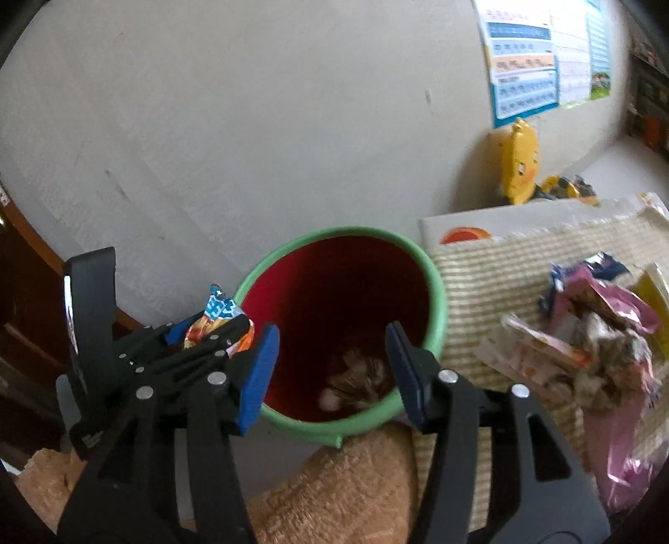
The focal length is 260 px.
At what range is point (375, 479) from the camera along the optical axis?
0.501 ft

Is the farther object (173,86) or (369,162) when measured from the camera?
(369,162)

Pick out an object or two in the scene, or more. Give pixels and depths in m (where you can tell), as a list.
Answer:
- yellow duck-shaped toy (519, 168): 0.492 m
- striped mat (494, 268): 0.245 m
- blue-bordered wall chart (540, 63)

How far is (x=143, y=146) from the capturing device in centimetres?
30.9

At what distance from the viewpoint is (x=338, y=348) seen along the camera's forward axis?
1.388ft

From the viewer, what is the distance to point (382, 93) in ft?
1.268

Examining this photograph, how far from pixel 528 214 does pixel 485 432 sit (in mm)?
270

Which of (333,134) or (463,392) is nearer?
(463,392)

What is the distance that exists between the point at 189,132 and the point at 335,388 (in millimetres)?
466

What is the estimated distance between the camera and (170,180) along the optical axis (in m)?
0.368

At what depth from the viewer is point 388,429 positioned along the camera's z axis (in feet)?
0.652

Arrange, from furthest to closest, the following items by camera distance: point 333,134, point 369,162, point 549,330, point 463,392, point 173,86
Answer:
point 369,162 > point 333,134 > point 173,86 > point 549,330 > point 463,392

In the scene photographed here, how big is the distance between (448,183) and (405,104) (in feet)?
0.807

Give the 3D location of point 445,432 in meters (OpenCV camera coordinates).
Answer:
(0.030, 0.045, 0.052)

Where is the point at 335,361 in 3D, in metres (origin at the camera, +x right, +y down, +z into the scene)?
(0.003, 0.162, 0.399)

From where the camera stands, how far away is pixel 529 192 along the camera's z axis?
0.578 m

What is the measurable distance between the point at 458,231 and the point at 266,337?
10.76 inches

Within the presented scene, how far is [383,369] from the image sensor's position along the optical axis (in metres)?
0.349
